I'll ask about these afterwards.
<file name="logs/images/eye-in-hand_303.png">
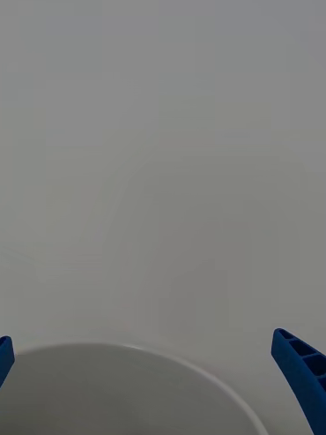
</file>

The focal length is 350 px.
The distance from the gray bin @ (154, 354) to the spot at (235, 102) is 8.8 inches.
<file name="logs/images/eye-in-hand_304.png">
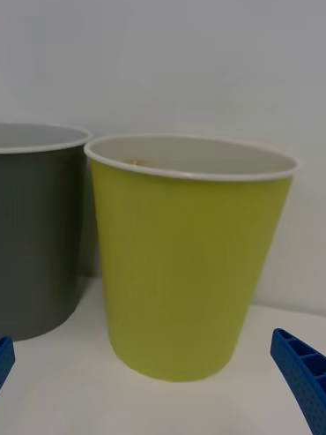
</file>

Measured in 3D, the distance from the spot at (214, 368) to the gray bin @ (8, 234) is 10.2 inches.
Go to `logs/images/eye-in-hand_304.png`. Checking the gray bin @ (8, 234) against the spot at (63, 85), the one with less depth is the gray bin @ (8, 234).
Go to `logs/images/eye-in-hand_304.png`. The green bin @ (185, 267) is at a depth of 11.7 inches.
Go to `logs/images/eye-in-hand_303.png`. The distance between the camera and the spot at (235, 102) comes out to 11.6 inches.
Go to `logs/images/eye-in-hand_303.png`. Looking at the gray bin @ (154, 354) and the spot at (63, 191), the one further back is the spot at (63, 191).
